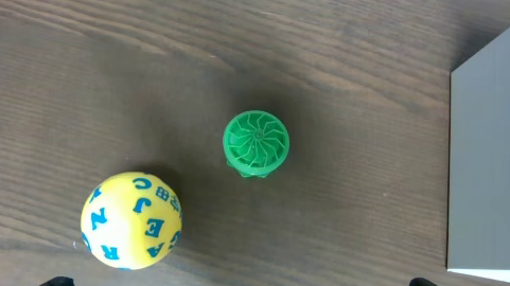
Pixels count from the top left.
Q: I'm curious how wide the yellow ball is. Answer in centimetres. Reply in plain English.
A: I'd say 6.2 cm.
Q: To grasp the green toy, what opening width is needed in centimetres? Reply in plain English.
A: Around 5.1 cm across.
